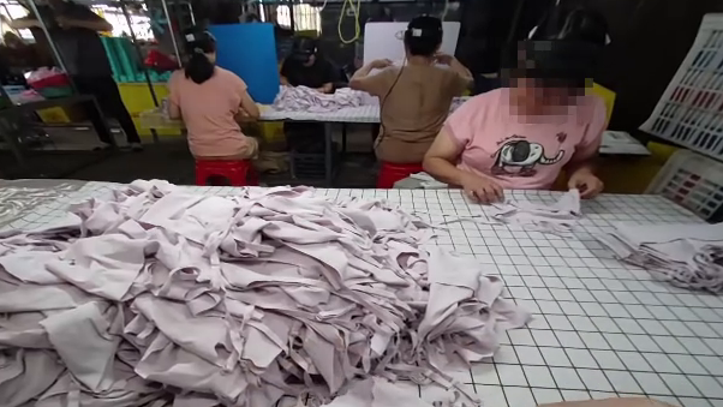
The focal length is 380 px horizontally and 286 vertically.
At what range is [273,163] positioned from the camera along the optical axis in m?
3.154

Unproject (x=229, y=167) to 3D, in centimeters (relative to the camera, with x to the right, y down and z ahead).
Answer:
(-79.9, -26.0, 234.5)

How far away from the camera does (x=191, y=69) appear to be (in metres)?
2.177

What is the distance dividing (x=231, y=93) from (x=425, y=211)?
1.573 metres

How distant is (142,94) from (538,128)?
3.884m

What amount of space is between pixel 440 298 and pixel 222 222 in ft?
1.187

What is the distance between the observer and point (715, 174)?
1.275 meters

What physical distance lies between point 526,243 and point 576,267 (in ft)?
0.447

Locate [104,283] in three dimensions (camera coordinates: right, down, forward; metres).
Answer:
(-0.331, 0.133, 0.443)

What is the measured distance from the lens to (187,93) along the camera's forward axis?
2.118 m

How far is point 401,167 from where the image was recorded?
2240mm

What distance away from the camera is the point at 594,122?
4.091 ft

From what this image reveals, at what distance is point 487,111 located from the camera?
1271 millimetres

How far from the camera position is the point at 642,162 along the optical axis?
5.563 feet

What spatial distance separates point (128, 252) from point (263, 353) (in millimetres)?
257

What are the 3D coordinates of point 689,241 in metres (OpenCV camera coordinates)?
(0.676, 0.115, 0.834)

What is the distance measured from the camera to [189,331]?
40.7 centimetres
